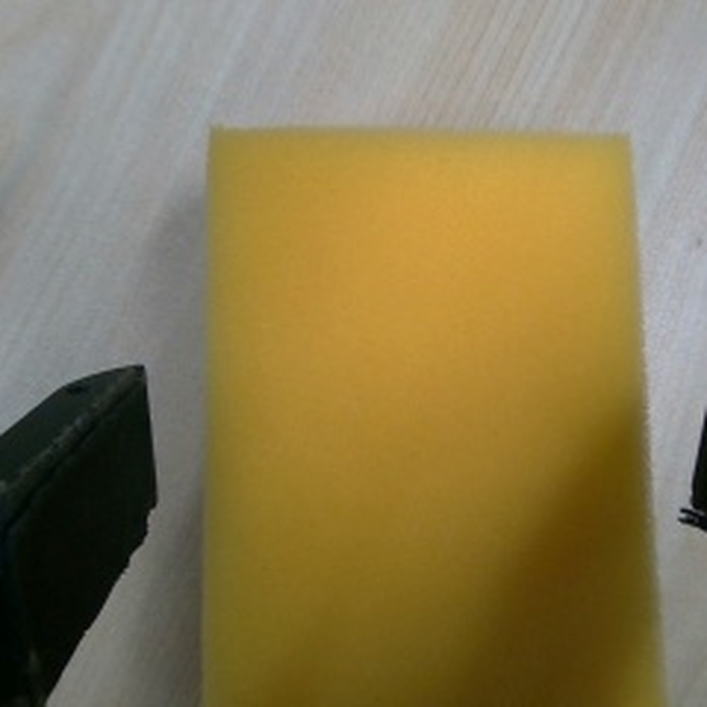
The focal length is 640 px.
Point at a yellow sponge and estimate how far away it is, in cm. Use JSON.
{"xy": [431, 575], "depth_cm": 9.5}
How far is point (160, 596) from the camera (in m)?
0.122
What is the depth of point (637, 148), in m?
0.137
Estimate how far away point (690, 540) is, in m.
0.131
